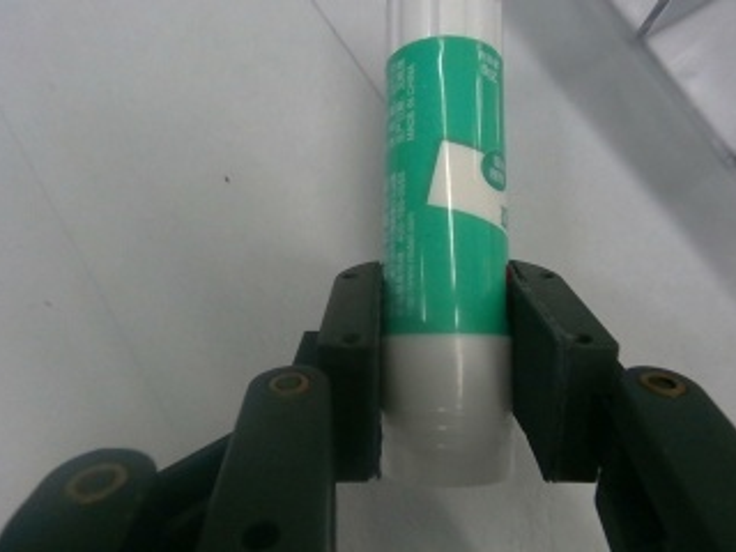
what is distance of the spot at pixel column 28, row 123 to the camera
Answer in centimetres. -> Somewhere near 14.7 centimetres.
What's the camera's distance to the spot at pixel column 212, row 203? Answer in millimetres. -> 138 millimetres from the camera.
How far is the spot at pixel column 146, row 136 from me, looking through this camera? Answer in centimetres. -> That's 14.3 centimetres.
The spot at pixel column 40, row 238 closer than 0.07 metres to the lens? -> No
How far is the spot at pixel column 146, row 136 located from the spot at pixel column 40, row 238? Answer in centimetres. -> Approximately 4.0 centimetres.
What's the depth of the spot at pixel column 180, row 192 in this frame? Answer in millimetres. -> The camera is 139 millimetres from the spot at pixel column 180, row 192.
